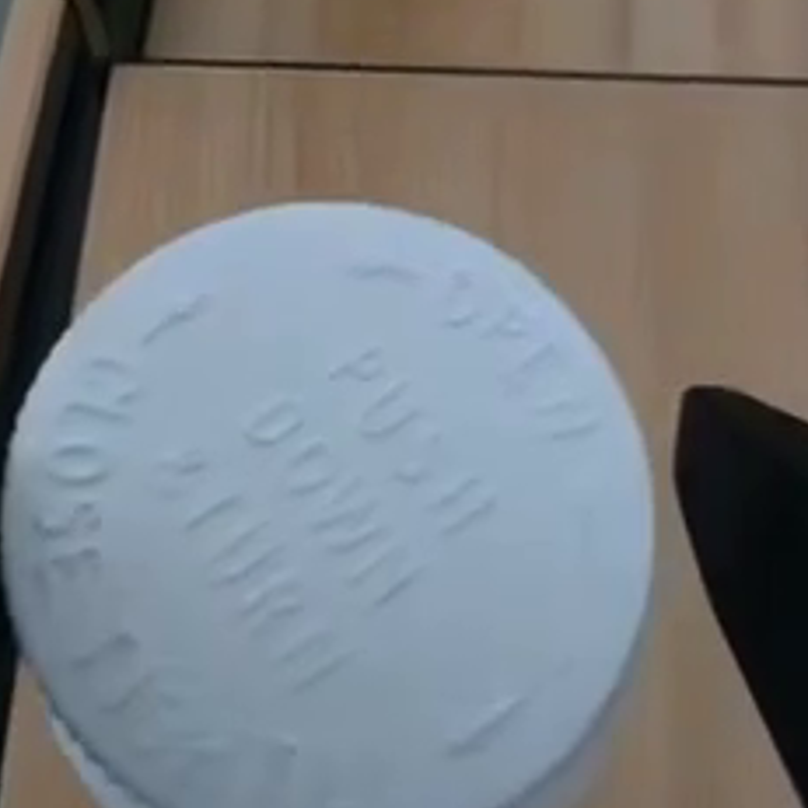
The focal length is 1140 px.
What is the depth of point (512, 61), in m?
0.302
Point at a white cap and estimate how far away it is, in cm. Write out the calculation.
Pixel: (330, 526)
Endpoints: (1, 535), (652, 535)
Apparent size = 652 - 1 = 651 px
Physical size ~ 4.9 cm
Distance = focal length * physical size / apparent size = 1140 * 4.9 / 651 = 8.6 cm
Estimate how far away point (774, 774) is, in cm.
18.9
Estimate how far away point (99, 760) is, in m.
0.078
